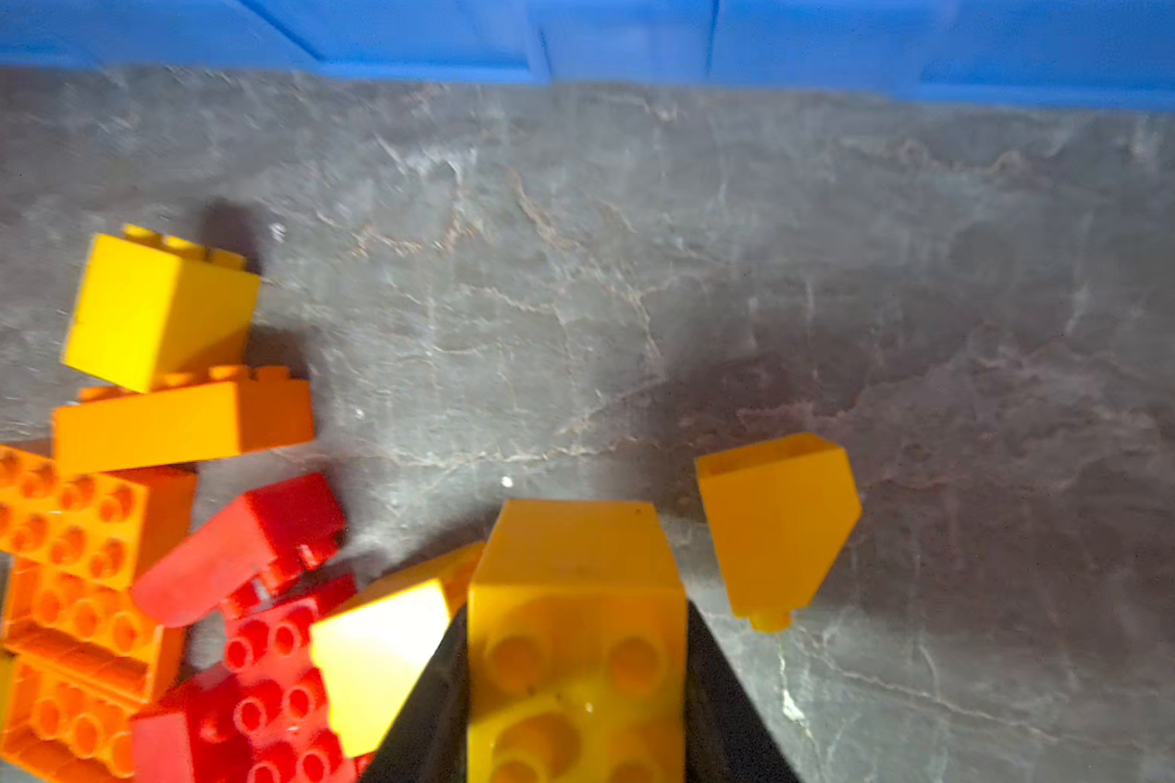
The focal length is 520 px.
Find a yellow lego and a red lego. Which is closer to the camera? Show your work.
Yellow lego: at (780, 494), depth ≈ 11.4 cm
Red lego: at (269, 539), depth ≈ 13.9 cm
Compare the depths: 11.4 < 13.9
Closer: yellow lego
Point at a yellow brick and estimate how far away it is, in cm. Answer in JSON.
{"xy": [166, 303], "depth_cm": 15.1}
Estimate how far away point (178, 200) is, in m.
0.190
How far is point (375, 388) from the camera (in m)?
0.170
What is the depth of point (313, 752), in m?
0.141
